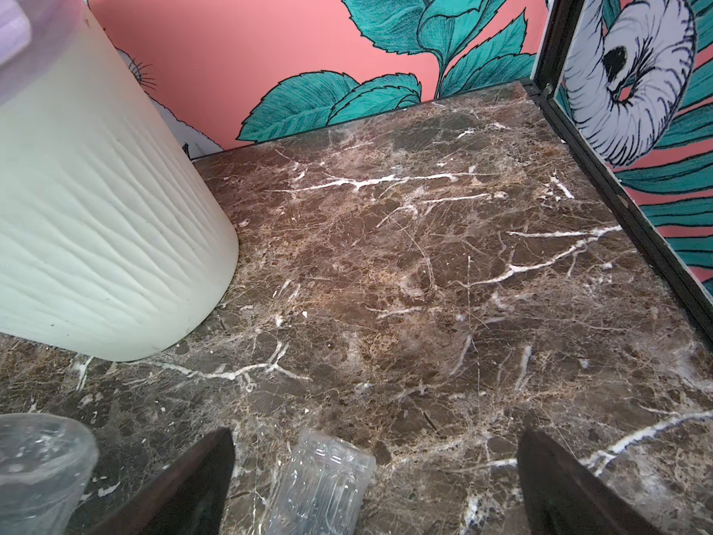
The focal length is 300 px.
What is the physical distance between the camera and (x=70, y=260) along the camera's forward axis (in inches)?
9.35

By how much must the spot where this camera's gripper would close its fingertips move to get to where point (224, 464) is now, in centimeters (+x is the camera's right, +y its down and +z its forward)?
(-4.3, 0.2, -0.3)

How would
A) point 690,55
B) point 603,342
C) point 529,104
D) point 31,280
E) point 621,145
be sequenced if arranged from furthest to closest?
1. point 529,104
2. point 621,145
3. point 690,55
4. point 603,342
5. point 31,280

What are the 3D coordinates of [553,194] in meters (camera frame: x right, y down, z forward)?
(0.240, -0.082, 0.352)

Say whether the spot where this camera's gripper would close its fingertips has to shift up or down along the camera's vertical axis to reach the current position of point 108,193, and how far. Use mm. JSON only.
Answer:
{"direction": "up", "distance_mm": 106}

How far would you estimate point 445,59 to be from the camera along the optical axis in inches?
19.37

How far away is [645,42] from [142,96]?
0.537 m

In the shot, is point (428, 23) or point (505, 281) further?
point (428, 23)

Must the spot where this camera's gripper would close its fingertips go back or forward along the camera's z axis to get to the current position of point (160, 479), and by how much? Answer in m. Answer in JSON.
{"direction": "back", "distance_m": 0.020}

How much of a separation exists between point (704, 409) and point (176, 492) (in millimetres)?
354

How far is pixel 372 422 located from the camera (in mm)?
268

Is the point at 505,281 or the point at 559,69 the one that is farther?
the point at 559,69

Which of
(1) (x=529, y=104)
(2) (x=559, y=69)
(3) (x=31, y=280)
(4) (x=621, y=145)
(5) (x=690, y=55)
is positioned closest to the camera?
(3) (x=31, y=280)

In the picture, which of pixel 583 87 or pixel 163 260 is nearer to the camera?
pixel 163 260

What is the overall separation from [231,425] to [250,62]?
47.8 cm

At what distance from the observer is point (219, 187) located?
0.495 meters

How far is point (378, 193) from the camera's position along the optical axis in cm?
41.5

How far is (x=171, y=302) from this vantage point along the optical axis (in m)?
0.319

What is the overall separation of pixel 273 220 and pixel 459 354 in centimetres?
29.4

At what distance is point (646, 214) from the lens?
14.29 inches

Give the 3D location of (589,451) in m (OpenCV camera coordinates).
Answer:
(0.184, 0.135, 0.221)

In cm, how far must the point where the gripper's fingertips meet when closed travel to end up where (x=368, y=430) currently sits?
19.1

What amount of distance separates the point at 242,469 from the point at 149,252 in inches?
7.91

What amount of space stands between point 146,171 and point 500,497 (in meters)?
0.379

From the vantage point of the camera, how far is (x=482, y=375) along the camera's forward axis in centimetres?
26.7

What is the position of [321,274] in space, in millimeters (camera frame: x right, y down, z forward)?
(-40, 9, 365)

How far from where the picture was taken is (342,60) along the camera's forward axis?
487 mm
